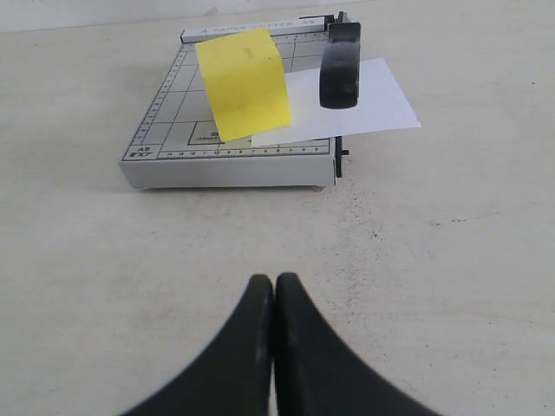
> Width across the paper near (241,64), please. Reply in plain English.
From the image, the width of the paper near (241,64) is estimated at 2.3 inches.
